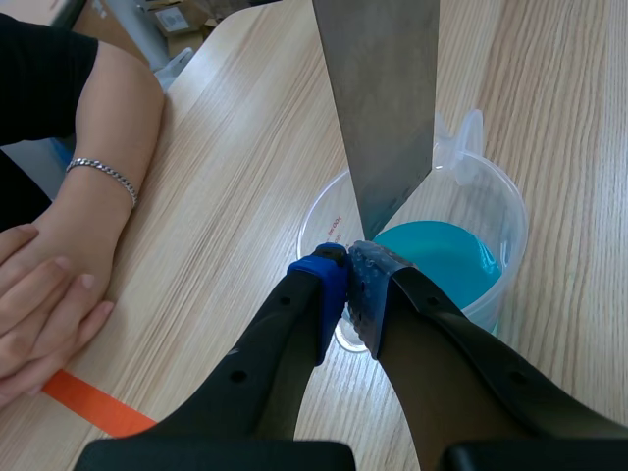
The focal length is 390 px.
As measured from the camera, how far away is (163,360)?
10.70 inches

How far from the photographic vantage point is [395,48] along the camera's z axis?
0.096 meters

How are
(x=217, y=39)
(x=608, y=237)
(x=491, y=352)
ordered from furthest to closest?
(x=217, y=39) > (x=608, y=237) > (x=491, y=352)

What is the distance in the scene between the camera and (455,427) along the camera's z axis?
2.83 inches

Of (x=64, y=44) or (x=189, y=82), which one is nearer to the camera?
(x=64, y=44)

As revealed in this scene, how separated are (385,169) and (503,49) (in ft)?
0.891

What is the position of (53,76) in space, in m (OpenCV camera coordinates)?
(-0.284, -0.181, 0.412)

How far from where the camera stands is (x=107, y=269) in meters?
0.325

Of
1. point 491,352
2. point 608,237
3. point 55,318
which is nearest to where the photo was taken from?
point 491,352

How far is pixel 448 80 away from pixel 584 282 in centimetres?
19.9

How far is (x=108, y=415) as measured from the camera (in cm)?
26.4

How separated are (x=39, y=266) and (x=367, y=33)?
28.4 cm

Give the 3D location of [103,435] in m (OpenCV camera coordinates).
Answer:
(-0.143, 0.129, 0.257)

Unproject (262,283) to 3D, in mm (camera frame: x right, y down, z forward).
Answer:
(-39, 29, 278)

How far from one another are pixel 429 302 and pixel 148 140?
40.7cm

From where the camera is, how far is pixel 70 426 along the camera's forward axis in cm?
27.1

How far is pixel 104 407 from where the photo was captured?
0.269 m

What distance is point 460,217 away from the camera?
0.668 feet

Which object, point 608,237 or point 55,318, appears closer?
point 608,237

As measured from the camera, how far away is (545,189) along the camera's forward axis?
9.42 inches

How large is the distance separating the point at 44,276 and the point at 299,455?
0.293 m

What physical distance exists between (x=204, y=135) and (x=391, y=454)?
34.7cm
